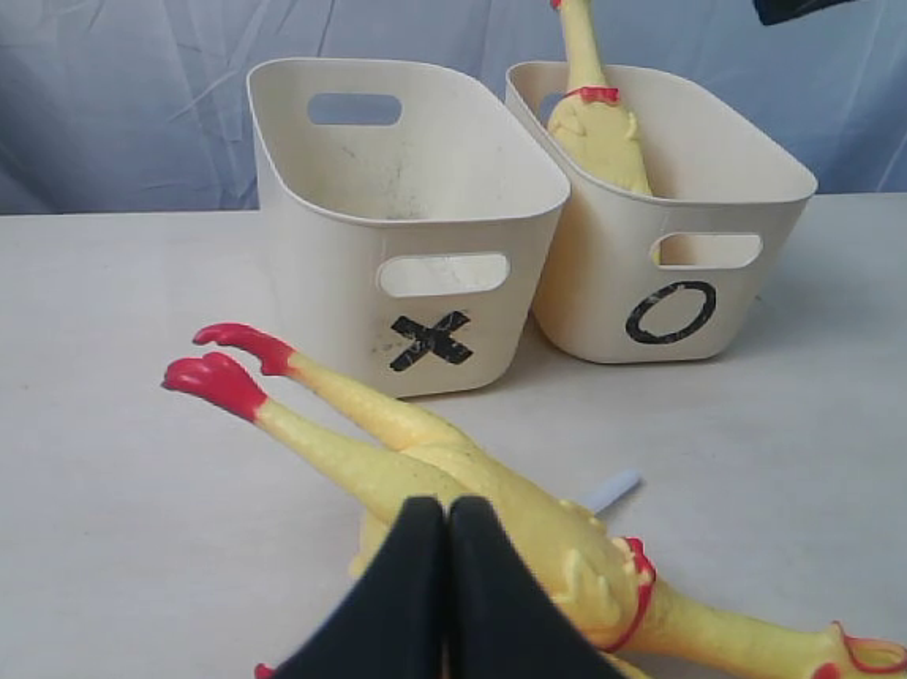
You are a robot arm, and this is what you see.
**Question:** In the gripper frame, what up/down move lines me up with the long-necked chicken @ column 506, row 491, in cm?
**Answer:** Down by 10.1 cm

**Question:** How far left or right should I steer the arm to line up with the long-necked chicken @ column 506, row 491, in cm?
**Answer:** Right by 2.6 cm

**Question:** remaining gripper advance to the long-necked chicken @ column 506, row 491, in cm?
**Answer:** About 18.2 cm

